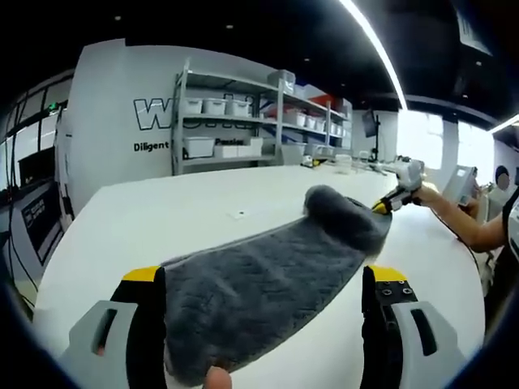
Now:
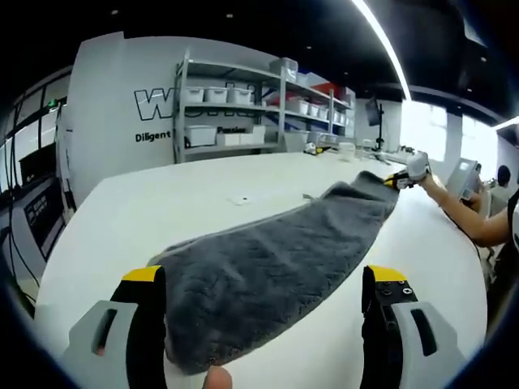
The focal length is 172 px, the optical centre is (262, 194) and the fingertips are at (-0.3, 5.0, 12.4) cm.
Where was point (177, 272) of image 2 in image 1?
[173, 288]
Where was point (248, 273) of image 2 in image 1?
[242, 289]
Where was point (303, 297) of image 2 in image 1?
[297, 311]
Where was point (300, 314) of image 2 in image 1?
[295, 328]
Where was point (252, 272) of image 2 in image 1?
[246, 288]
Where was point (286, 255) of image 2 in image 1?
[280, 271]
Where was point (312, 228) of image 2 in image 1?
[305, 243]
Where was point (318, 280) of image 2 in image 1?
[311, 296]
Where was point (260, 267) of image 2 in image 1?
[254, 282]
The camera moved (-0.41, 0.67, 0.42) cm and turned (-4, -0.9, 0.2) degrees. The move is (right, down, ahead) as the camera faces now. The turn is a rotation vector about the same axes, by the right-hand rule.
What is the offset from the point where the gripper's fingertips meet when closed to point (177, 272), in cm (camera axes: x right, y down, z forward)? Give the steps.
In image 1: (173, 288)
Lens distortion: too large to triangulate
Depth by eye ≈ 16.3 cm
Right of the camera ≈ -9.6 cm
Down from the camera ≈ 8.9 cm
From the fingertips = (right, down, depth) - fingertips = (-9.6, 8.9, 16.3) - (-0.3, 5.0, 12.4) = (-9.3, 3.9, 3.9) cm
Between the fingers? no
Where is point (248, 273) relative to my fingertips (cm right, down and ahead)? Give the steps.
In image 1: (242, 289)
Lens distortion: too large to triangulate
Depth by eye ≈ 17.6 cm
Right of the camera ≈ -1.6 cm
Down from the camera ≈ 8.8 cm
From the fingertips = (right, down, depth) - fingertips = (-1.6, 8.8, 17.6) - (-0.3, 5.0, 12.4) = (-1.3, 3.8, 5.2) cm
Between the fingers? no
